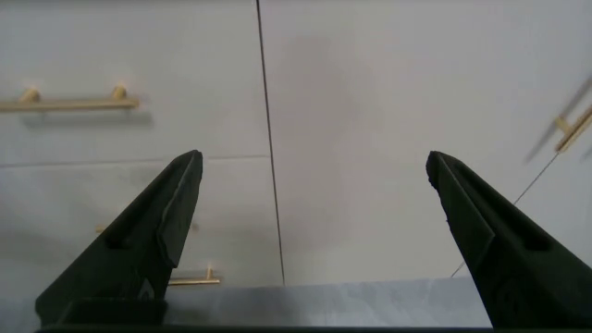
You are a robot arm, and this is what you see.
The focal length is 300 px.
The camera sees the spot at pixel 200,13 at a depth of 27.3 centimetres.
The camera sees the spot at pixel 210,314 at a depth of 80.3 centimetres.
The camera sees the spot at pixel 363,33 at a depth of 29.2 centimetres.
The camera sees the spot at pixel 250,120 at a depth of 38.2 centimetres.
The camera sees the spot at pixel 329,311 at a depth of 79.2 centimetres.
